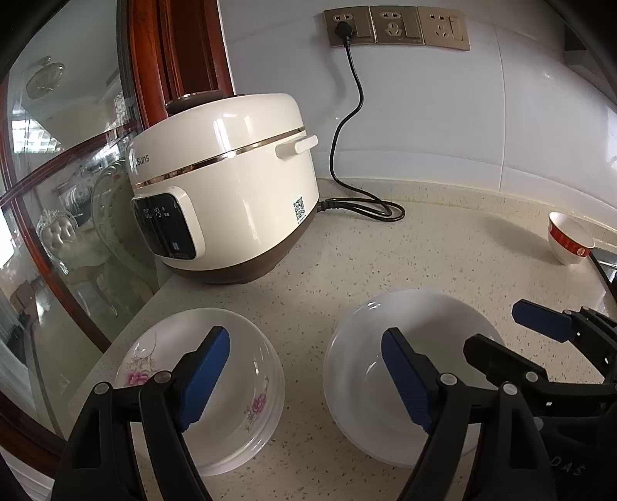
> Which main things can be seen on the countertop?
Rice cooker, floral plate, white bowl, small red-and-white bowl, power cord
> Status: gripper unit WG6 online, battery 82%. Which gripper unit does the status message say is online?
The status message says gripper unit WG6 is online.
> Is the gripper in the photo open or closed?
The gripper is open, with its fingers spread apart.
> depth from camera for the cream rice cooker at (231, 174)
Looks like 207 millimetres.
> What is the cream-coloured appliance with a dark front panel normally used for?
It is normally used for cooking rice.
